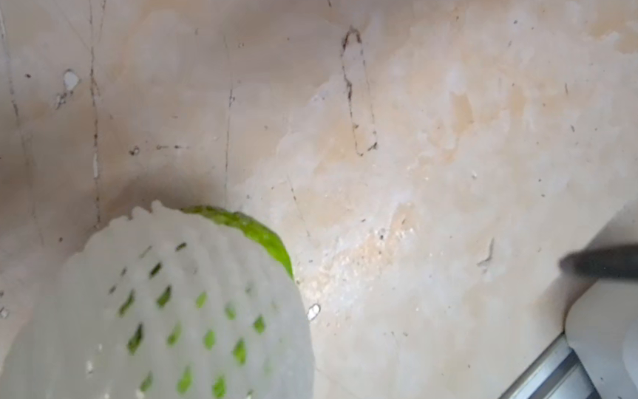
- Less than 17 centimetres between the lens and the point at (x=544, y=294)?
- no
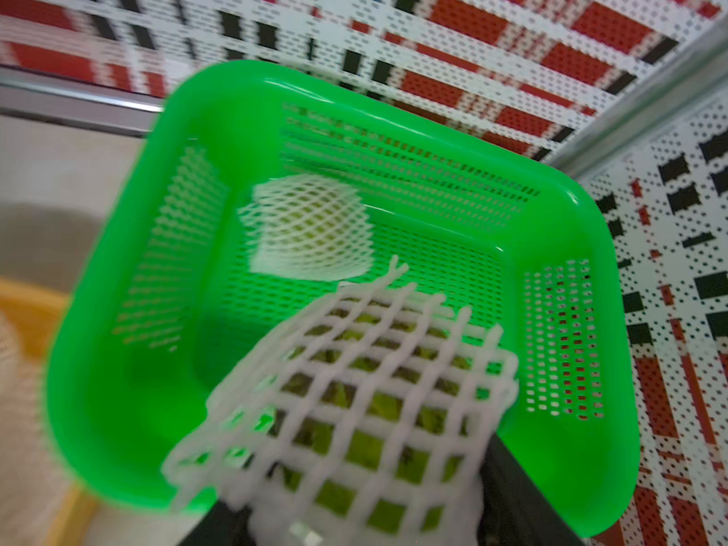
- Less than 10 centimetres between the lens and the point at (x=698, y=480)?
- no
